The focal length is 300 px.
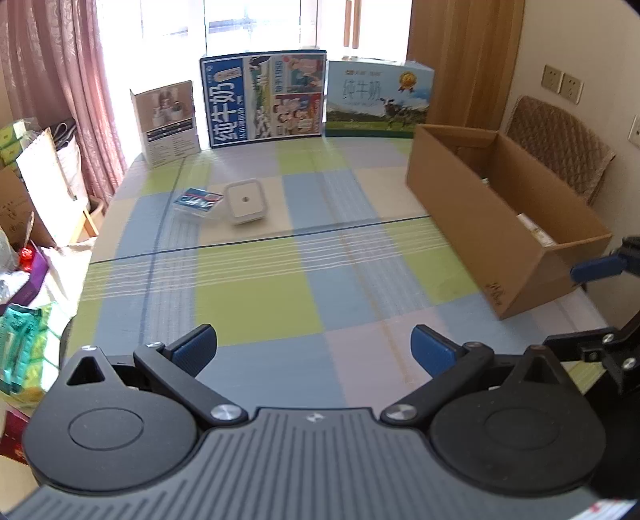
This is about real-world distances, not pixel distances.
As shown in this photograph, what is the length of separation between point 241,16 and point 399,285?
169.3 centimetres

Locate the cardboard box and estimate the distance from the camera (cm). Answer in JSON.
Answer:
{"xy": [504, 223], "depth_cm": 30.8}

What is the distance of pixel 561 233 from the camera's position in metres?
0.387

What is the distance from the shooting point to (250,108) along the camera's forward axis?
1.998ft

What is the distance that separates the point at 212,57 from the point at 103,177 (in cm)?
128.5

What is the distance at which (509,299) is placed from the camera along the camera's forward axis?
1.027ft

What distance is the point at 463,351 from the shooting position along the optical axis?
9.2 centimetres

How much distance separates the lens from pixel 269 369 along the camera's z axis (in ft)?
0.974

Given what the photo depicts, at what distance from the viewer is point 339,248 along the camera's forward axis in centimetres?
43.3

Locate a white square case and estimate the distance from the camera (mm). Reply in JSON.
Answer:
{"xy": [245, 201], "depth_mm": 445}

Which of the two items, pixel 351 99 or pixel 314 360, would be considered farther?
pixel 351 99

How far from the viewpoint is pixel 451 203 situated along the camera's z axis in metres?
0.417

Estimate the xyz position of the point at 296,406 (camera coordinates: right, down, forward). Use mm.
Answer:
(-19, 148, 268)

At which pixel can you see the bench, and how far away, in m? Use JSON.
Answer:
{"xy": [256, 288], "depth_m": 0.375}

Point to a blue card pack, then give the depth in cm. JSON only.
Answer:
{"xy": [196, 201], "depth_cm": 45.2}

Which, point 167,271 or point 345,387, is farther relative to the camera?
point 167,271

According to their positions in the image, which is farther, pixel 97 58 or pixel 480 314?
pixel 97 58

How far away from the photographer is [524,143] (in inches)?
31.06

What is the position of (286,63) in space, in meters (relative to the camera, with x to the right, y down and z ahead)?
(-0.064, -0.421, 0.550)

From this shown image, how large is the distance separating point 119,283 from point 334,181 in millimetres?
421
